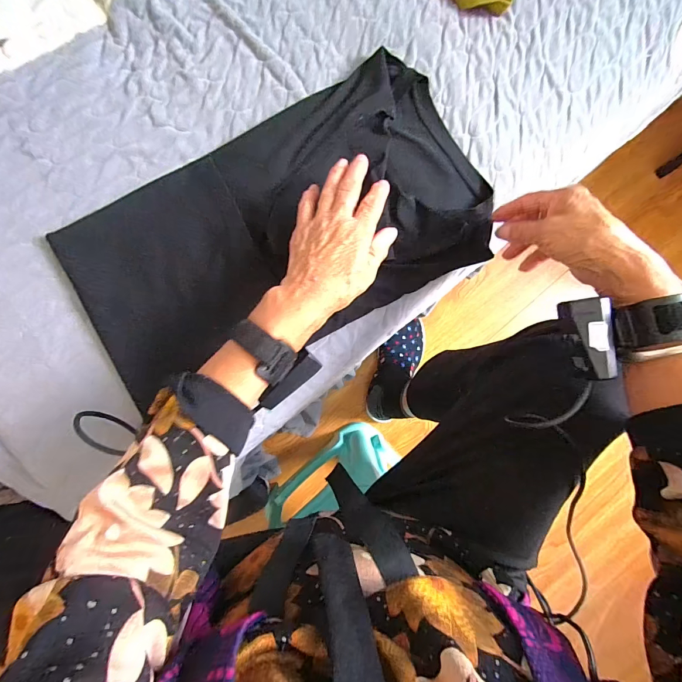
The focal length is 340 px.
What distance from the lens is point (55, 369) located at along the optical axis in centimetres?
38.5

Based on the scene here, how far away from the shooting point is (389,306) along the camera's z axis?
41.1 centimetres

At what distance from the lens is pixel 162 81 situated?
0.406 m

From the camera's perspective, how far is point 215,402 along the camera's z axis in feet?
0.885

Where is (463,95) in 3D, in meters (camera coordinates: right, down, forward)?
(0.148, -0.297, 0.409)

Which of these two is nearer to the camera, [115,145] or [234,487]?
[115,145]

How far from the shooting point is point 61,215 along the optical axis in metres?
0.388

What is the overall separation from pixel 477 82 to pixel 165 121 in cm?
37.9

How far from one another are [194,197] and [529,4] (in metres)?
0.481

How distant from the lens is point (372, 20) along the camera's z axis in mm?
419

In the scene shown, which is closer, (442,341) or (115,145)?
(115,145)

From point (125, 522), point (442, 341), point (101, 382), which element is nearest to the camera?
point (125, 522)

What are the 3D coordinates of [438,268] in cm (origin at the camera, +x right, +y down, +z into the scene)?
(11.7, -8.7, 40.3)

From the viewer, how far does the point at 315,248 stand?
311mm

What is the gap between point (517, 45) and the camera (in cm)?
41.9

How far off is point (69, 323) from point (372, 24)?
0.511 m

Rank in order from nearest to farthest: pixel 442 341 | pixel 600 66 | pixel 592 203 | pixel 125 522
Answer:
1. pixel 125 522
2. pixel 592 203
3. pixel 600 66
4. pixel 442 341

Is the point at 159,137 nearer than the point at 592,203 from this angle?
No

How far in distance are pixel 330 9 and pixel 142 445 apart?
534 millimetres

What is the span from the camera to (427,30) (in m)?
0.418

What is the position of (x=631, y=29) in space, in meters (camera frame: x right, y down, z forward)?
(0.362, -0.388, 0.421)

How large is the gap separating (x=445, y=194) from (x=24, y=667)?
491 mm

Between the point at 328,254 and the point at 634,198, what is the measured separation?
1.027 m
